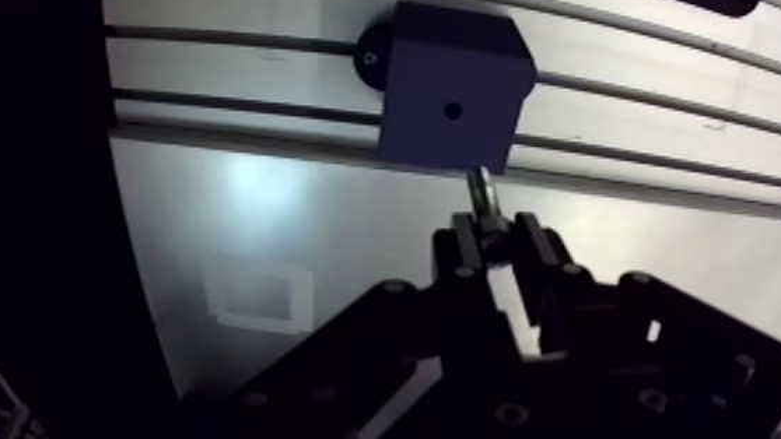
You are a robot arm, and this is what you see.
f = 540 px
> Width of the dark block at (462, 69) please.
2.9in
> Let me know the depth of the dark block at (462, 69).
10.7in
